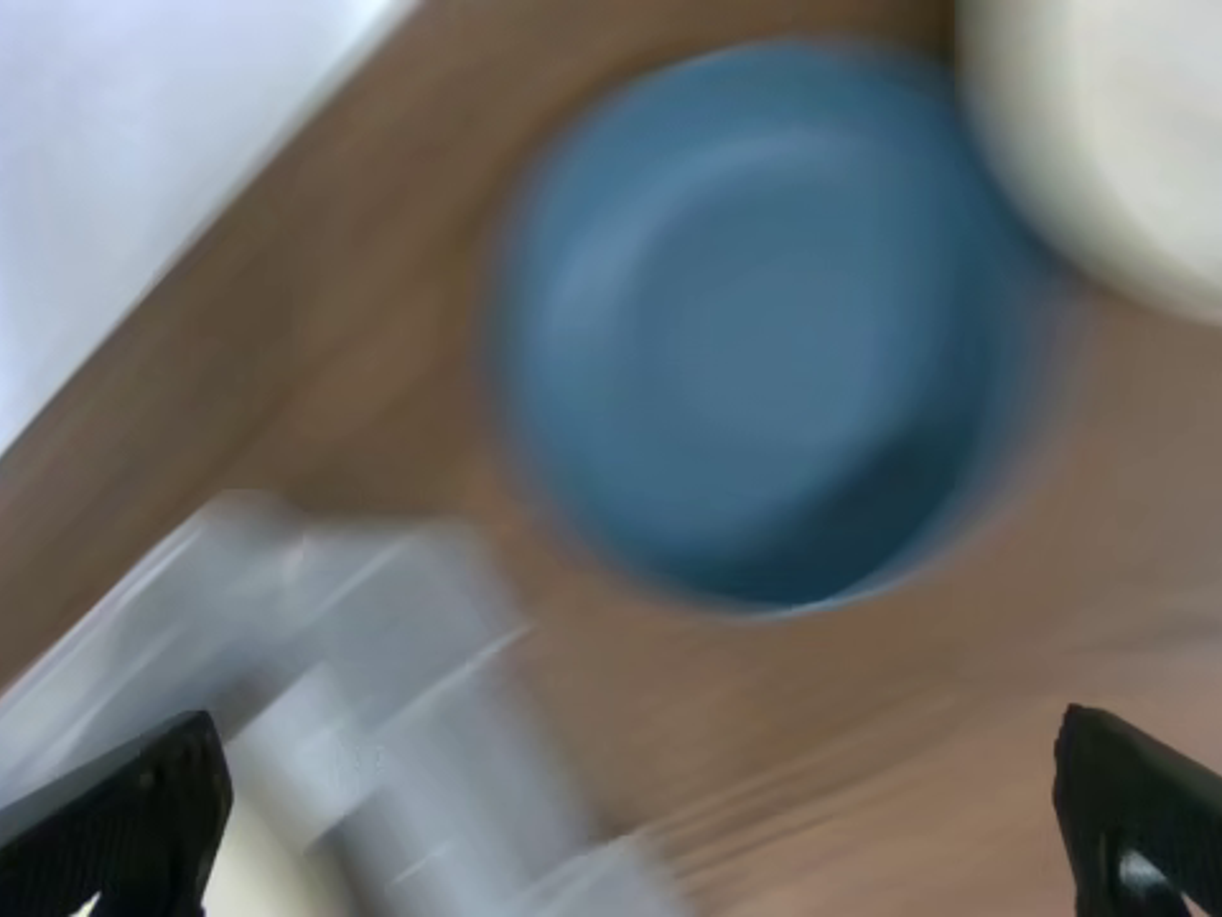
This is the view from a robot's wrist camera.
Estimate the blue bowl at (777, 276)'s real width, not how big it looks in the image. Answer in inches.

9.0 inches

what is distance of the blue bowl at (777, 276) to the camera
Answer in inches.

13.4 inches, roughly.

